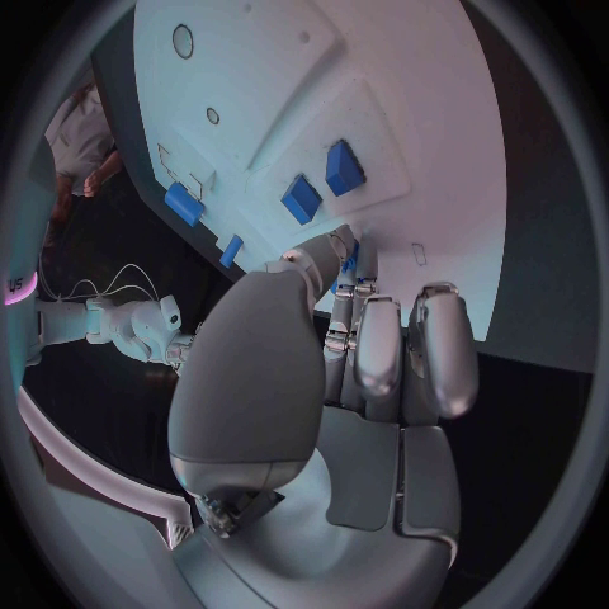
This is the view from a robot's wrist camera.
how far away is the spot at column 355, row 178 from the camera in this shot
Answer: 7.9 cm
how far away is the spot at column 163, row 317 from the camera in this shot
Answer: 28.1 cm
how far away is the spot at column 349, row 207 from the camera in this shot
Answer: 10.5 cm
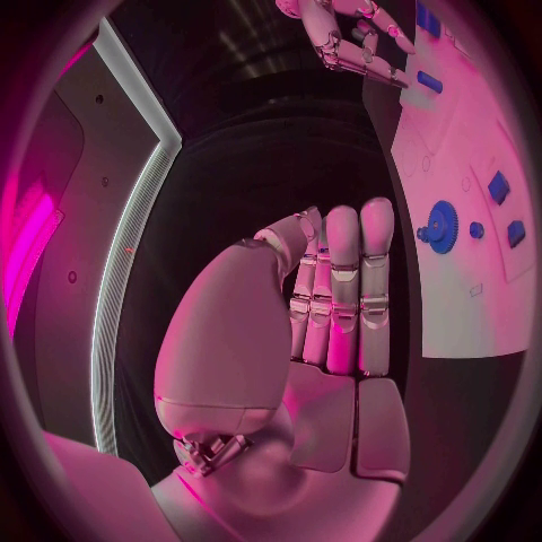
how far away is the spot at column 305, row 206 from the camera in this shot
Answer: 60.1 cm
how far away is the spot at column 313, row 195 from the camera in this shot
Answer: 60.1 cm
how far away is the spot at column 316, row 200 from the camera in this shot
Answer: 59.0 cm
